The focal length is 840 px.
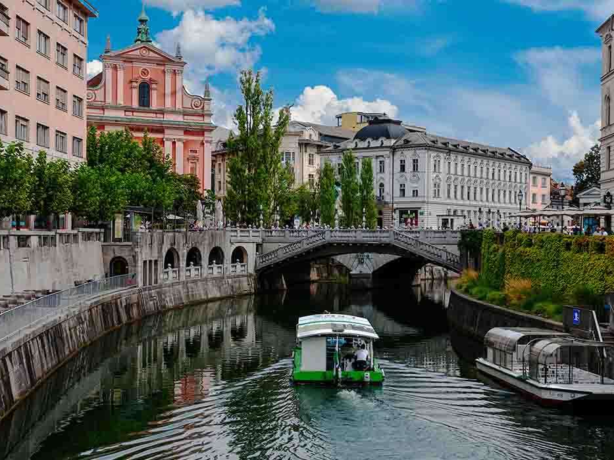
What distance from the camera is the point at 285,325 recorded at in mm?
62582

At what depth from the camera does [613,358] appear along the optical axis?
35158mm

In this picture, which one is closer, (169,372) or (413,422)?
(413,422)

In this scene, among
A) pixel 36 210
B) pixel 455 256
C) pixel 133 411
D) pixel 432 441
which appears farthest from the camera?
pixel 455 256

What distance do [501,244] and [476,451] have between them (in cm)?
3495

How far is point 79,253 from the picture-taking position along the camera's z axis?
61.4 meters

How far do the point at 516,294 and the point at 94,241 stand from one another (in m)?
33.0

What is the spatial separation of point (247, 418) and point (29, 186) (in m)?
22.8

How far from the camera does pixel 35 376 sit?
35.6 m

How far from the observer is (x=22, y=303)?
40.2 metres

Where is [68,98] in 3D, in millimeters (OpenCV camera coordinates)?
(-19812, -10924, 70585)

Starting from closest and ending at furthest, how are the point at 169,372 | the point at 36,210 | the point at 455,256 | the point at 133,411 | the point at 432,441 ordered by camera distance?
the point at 432,441, the point at 133,411, the point at 169,372, the point at 36,210, the point at 455,256

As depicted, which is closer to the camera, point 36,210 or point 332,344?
point 332,344

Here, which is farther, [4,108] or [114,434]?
[4,108]

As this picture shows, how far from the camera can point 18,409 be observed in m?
32.0

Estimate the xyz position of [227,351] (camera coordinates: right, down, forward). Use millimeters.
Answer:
(-4725, 7213, 50180)

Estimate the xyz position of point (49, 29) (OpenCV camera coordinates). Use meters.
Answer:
(-20.00, -15.54, 65.84)

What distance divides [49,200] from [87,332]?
11.8 m

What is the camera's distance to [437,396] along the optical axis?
35.8 meters

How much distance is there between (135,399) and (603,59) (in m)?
49.8

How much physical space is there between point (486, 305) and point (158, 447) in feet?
100

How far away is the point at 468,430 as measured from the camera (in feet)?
97.9

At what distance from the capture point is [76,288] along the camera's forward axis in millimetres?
47016
